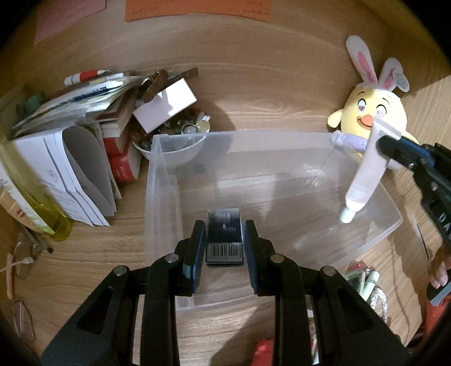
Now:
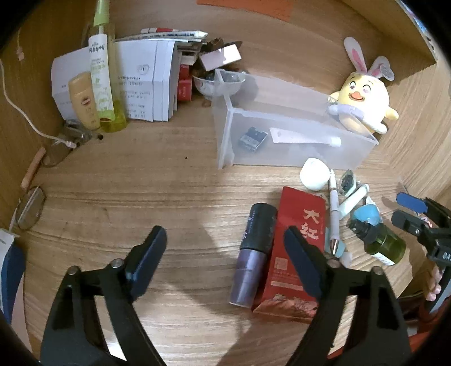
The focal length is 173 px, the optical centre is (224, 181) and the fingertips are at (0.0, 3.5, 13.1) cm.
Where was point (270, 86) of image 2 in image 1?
[244, 136]
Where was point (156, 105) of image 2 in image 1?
[87, 211]
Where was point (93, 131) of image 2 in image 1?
[43, 239]
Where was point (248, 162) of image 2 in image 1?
[216, 300]
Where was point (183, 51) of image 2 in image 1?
[99, 121]
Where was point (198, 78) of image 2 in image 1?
[137, 146]
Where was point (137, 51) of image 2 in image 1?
[35, 154]
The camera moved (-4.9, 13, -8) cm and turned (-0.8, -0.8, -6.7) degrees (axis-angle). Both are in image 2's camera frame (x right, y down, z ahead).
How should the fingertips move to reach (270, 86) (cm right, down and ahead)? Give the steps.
Same point in image 1: (244, 136)
Lens distortion: too large to triangulate
Depth by eye ~ 27.3 cm
Right of the camera ~ 8.3 cm
Down from the camera ~ -17.3 cm
Offset = (right, down, depth) - fingertips = (8.3, -17.3, 27.3) - (0.0, 3.5, 13.1) = (8.3, -20.8, 14.2) cm
Between the fingers? no
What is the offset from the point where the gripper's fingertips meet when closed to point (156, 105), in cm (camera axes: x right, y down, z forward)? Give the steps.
Same point in image 1: (87, 211)
Lens distortion: too large to triangulate
Depth by eye ~ 22.9 cm
Right of the camera ~ -10.4 cm
Down from the camera ~ -11.6 cm
Offset = (right, down, depth) - fingertips = (-10.4, -11.6, 22.9) - (0.0, 3.5, 13.1) = (-10.4, -15.1, 9.8) cm
Between the fingers? no
